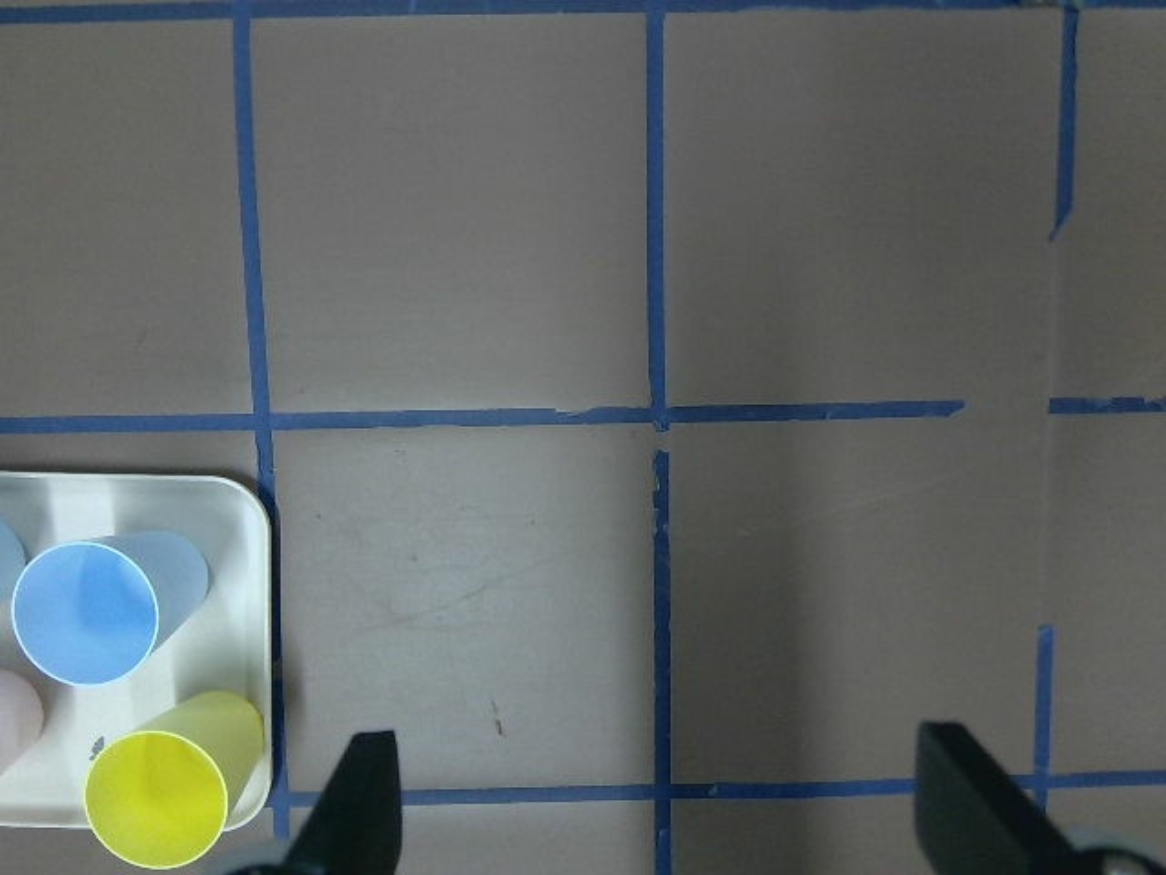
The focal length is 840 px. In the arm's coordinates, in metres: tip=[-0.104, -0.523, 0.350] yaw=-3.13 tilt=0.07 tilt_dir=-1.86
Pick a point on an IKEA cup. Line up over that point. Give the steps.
IKEA cup: at (99, 602)
Spot straight below the gripper: (602, 506)
Gap right in the picture ≈ -0.290 m
Gap up in the picture ≈ -0.046 m
Picture right, in the arm's axes = (cos(yaw), sin(yaw)) = (cos(-3.13), sin(-3.13)) = (-1.000, -0.012)
Picture up, in the arm's axes = (-sin(yaw), cos(yaw)) = (0.012, -1.000)
Move = gap right × picture right + gap up × picture up = -0.290 × (-1.000, -0.012) + (-0.046) × (0.012, -1.000) = (0.289, 0.049) m
Target = tip + move = (-0.104, -0.523) + (0.289, 0.049) = (0.185, -0.474) m
Length of the move = √(0.289² + 0.049²) = 0.293 m
Already lined up (within 0.02 m)? 0.293 ≥ 0.02, so no
